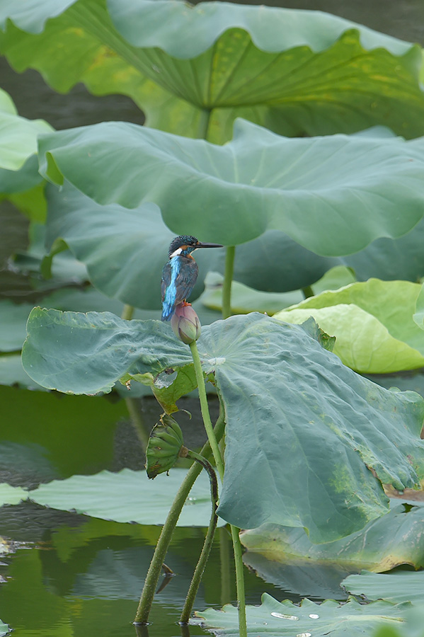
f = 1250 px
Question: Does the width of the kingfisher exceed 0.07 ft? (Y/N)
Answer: Y

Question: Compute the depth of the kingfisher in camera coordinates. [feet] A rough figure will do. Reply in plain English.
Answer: Roughly 6 ft.

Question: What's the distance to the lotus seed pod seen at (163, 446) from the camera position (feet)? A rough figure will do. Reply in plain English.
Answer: 6 ft or so.

